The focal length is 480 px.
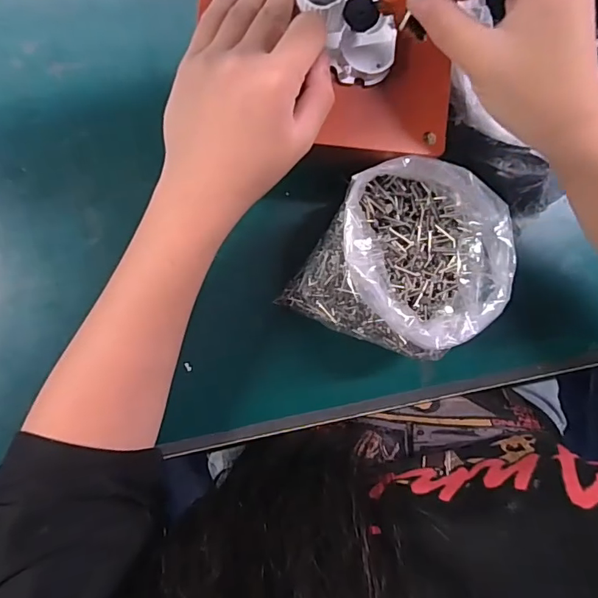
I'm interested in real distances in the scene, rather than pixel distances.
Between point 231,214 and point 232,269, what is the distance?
88mm

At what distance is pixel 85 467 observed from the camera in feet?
0.886

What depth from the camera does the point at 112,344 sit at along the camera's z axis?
0.273 metres

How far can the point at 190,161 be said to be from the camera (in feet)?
0.832

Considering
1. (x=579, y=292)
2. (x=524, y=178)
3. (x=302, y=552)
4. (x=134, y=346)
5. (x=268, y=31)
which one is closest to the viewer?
(x=302, y=552)

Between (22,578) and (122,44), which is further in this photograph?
(122,44)

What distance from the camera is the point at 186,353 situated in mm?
348

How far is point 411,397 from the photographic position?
0.357 m

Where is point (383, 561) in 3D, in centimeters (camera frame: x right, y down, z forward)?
(3.9, 11.9, 21.8)

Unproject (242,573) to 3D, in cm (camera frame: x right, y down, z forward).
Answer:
(-2.5, 12.1, 21.2)

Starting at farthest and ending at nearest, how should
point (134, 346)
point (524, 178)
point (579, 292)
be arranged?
1. point (579, 292)
2. point (524, 178)
3. point (134, 346)

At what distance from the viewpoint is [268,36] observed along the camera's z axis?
0.798 ft

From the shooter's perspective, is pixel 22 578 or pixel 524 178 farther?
pixel 524 178

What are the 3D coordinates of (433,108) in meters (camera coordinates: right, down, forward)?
(0.080, -0.113, 0.286)

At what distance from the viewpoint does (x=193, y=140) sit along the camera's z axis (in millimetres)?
251

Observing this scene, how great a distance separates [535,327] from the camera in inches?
14.41

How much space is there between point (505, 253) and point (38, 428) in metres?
0.295

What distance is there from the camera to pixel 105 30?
34.0 centimetres

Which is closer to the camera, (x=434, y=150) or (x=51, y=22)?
(x=434, y=150)

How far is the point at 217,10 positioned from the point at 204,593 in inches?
11.19

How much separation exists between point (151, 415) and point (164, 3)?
0.288 meters

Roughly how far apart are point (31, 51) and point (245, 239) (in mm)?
198

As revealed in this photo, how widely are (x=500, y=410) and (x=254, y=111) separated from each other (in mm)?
295
